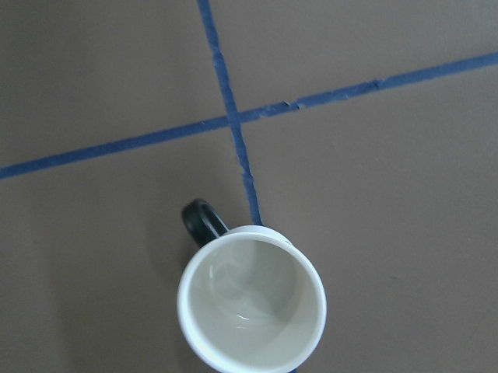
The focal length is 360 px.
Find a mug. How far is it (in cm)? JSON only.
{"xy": [251, 305], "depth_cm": 31.8}
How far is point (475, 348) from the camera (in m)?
0.315
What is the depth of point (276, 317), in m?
0.312
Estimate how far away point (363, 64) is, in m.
0.314
